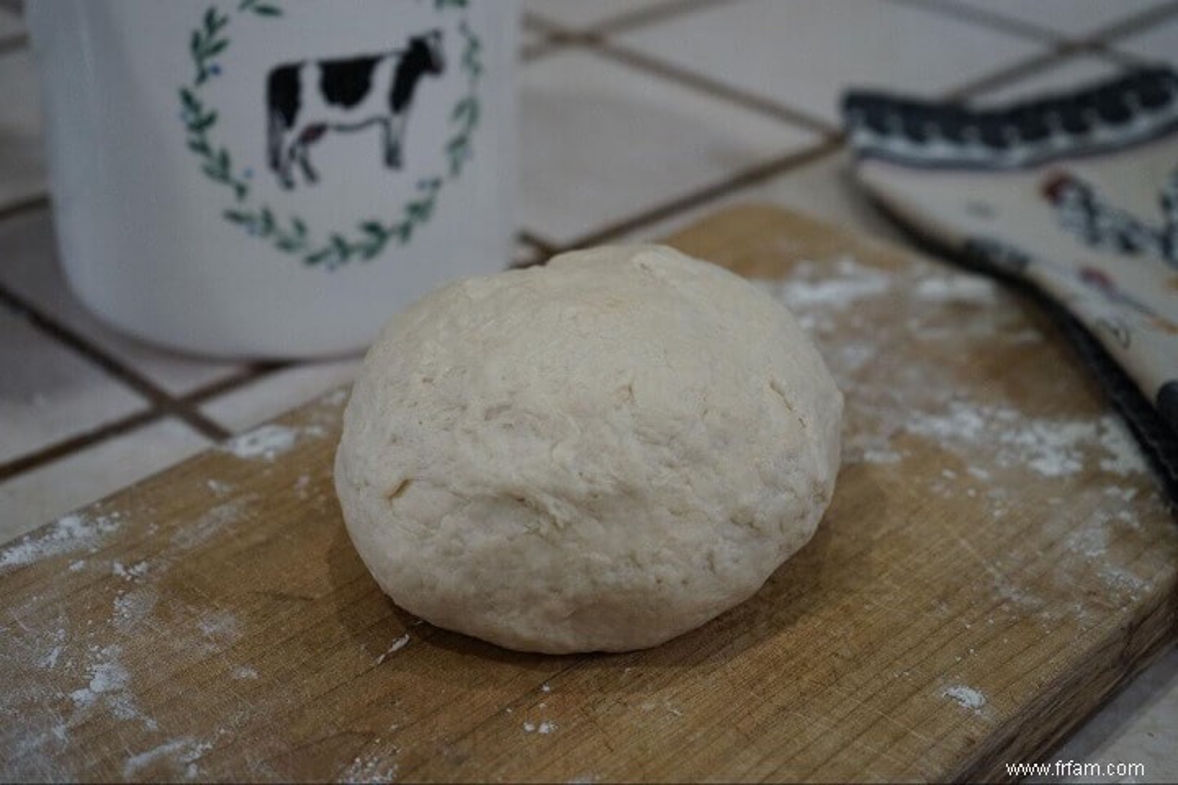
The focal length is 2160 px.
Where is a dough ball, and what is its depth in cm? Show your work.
Location: (586, 452)
Endpoints: (341, 491), (841, 408)
Apparent size = √((841 − 341)² + (491 − 408)²) = 507 px
Physical size ≈ 14.5 cm
Distance = focal length × physical size / apparent size = 2160 × 14.5 / 507 = 61.8 cm
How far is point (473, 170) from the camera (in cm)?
75.9
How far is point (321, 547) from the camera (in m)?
0.658
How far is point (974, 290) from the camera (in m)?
0.777
